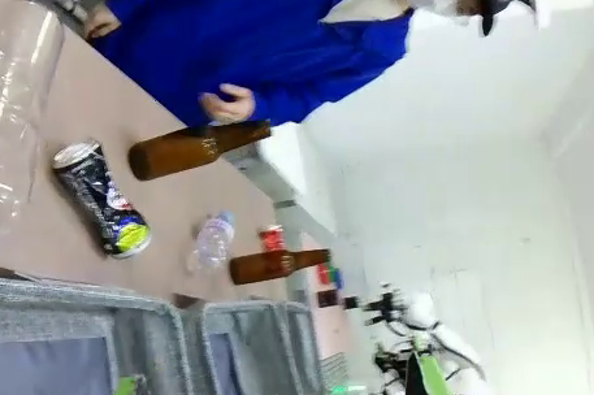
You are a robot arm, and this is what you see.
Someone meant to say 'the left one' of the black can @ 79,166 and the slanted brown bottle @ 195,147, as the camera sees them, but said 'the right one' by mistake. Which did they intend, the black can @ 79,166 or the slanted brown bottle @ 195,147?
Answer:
The black can
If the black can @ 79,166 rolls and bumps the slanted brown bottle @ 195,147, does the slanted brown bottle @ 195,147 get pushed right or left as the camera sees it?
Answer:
Right
